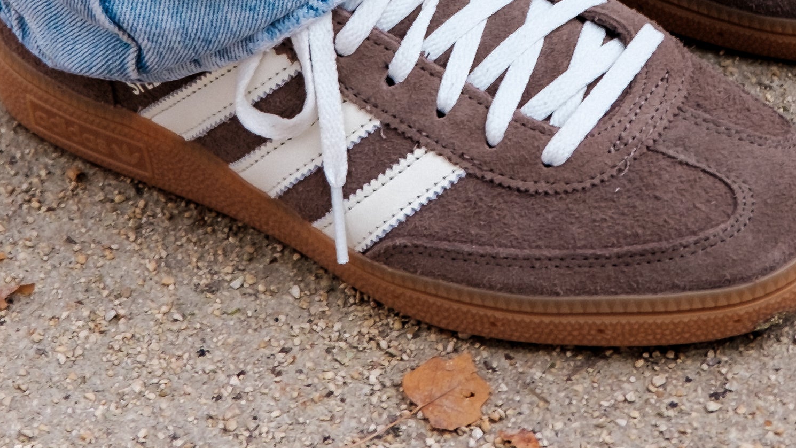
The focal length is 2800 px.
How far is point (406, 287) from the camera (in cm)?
79.7
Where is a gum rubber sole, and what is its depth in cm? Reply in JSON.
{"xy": [379, 279], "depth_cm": 80.0}
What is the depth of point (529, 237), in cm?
78.7
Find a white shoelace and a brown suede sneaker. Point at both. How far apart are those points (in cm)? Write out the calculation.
White shoelace: pixel (455, 52), depth ≈ 80.6 cm
Brown suede sneaker: pixel (482, 156), depth ≈ 79.7 cm
Gap across the image ≈ 3.0 cm
Depth gap = 80.6 − 79.7 = 0.9 cm
Straight-line distance = √(gap across the image² + depth gap²) = √(3.0² + 0.9²) = 3.1 cm
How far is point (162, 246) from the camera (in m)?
0.837
